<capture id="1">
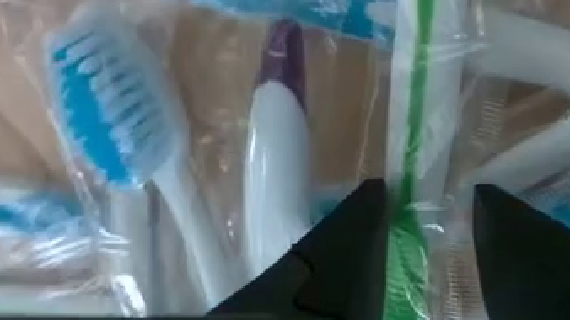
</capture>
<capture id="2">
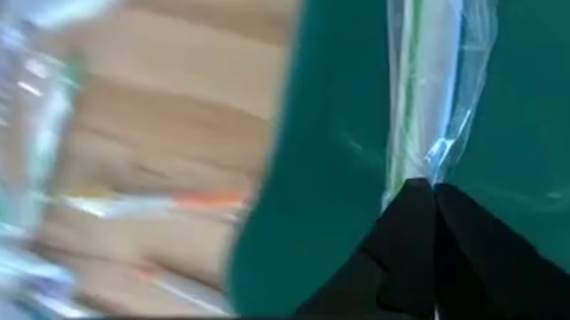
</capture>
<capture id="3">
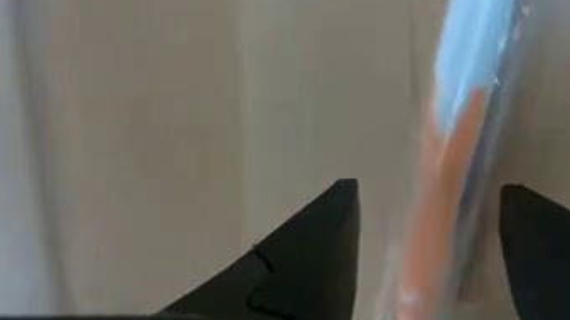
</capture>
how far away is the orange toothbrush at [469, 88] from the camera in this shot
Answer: 0.112 metres
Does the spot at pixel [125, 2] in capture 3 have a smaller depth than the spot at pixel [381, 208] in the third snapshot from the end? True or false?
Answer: false
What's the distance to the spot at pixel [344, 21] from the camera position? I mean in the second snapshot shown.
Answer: 0.255 metres
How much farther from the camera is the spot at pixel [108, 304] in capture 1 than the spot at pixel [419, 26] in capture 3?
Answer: 0.034 metres
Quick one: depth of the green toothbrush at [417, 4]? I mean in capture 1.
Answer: 0.089 metres
